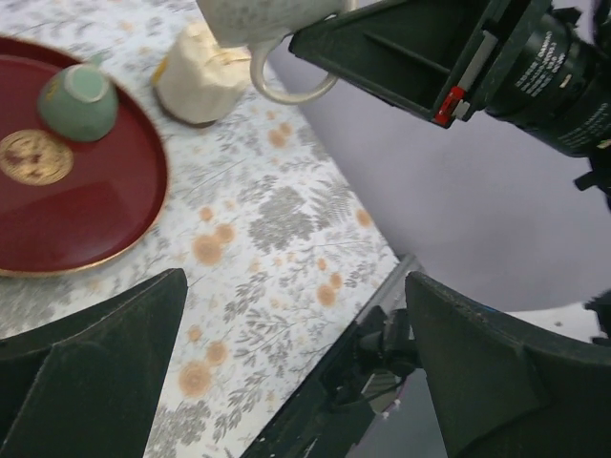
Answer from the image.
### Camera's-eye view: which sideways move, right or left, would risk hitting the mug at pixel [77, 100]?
left

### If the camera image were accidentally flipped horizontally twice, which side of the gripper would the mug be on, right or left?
left

